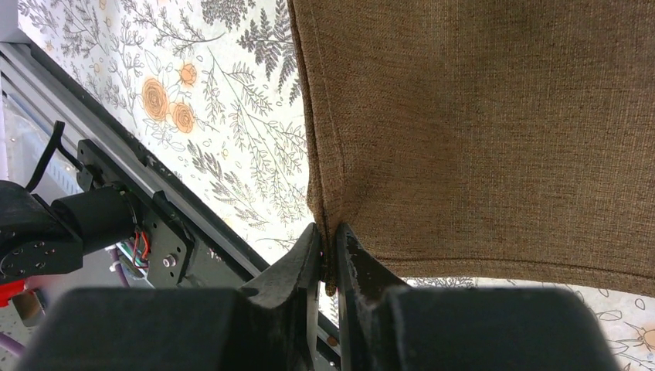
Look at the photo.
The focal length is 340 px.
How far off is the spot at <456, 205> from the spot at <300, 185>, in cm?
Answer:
I'd say 11.7 cm.
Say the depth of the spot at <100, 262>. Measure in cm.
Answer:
Depth: 46.4 cm.
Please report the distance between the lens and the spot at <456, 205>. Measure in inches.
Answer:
About 7.1 in from the camera.
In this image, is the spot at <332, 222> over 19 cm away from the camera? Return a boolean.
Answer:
false
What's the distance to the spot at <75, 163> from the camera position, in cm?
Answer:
38.5 cm from the camera.
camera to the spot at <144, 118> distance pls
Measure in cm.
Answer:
33.0 cm.
